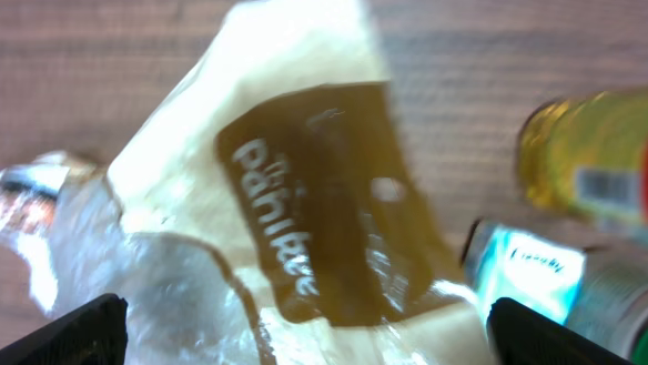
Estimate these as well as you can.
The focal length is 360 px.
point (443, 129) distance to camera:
201 mm
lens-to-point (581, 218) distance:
176 mm
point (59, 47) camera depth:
187 mm
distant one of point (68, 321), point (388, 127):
Point (388, 127)
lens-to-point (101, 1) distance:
186 mm
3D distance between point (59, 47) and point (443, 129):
212 mm
